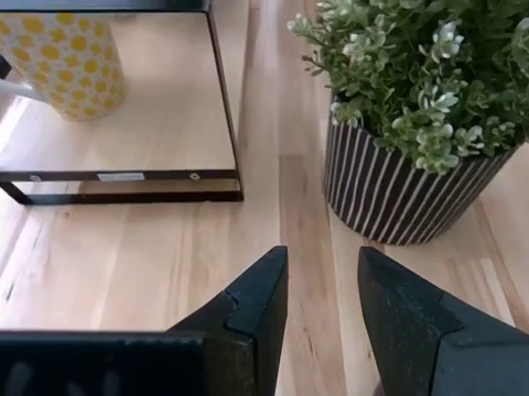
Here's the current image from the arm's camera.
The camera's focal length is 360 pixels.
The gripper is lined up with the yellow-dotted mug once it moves 18.5 cm left and 7.4 cm up.
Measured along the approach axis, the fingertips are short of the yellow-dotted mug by 18.4 cm.
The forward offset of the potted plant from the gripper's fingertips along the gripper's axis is 8.5 cm.
